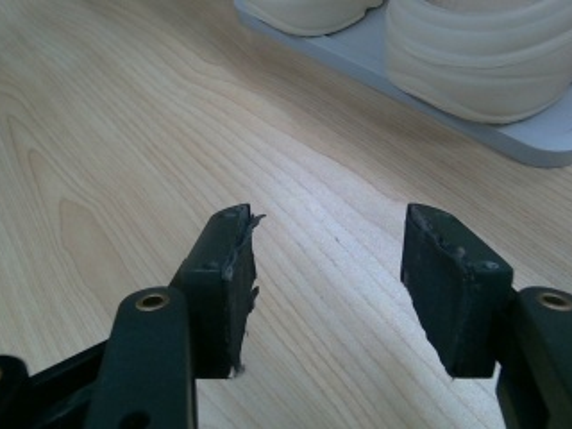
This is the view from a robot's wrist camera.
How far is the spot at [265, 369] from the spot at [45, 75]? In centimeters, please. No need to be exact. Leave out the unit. 28
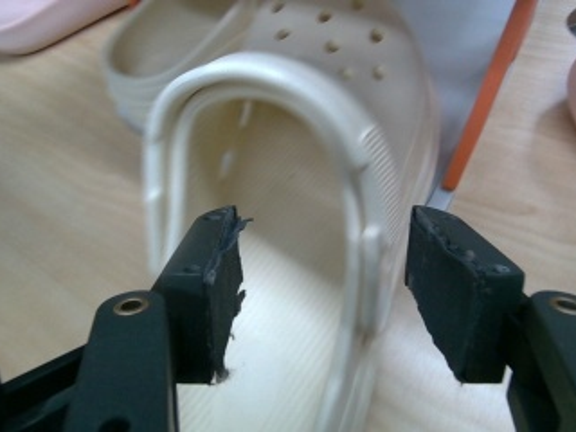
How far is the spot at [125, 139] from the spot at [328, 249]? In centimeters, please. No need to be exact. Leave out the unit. 17
